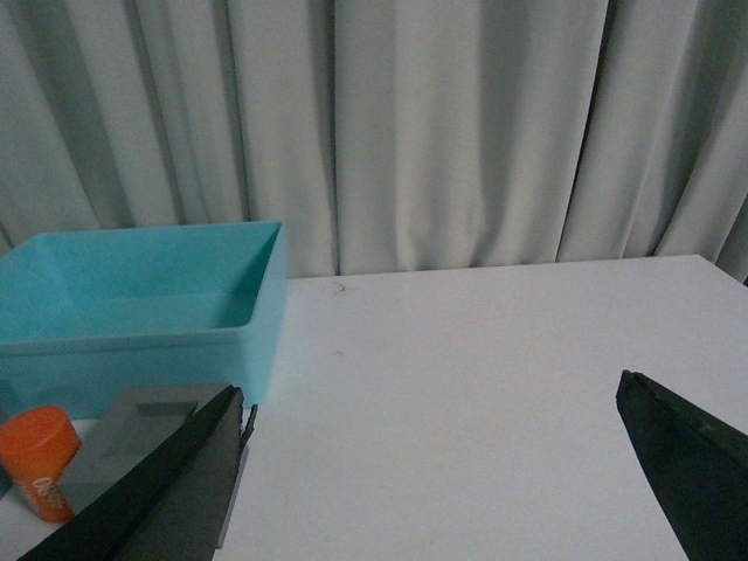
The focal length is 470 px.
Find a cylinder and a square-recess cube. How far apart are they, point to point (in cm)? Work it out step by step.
Cylinder: at (37, 459), depth: about 32.9 cm
Square-recess cube: at (134, 431), depth: about 34.9 cm
Gap across the image: about 6.1 cm
Depth gap = 34.9 - 32.9 = 2.0 cm
Total distance = sqrt(gap across the image^2 + depth gap^2) = sqrt(6.1^2 + 2.0^2) = 6.4 cm
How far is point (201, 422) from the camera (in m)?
0.085
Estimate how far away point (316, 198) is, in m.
0.612
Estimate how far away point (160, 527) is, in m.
0.069
